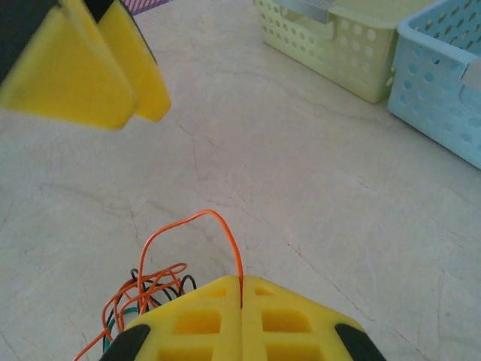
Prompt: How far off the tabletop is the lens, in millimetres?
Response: 207

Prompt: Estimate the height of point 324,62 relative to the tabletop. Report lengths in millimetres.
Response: 21

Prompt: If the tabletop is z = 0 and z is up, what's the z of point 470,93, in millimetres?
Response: 63

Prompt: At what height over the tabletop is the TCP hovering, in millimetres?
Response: 113

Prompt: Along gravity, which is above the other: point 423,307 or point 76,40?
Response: point 76,40

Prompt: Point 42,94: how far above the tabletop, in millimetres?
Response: 163

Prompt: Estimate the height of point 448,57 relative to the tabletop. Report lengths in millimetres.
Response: 83

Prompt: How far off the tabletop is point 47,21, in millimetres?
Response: 179

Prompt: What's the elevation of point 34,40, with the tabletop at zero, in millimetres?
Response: 176

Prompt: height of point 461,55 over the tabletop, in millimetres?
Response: 85

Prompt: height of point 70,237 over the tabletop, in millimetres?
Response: 0

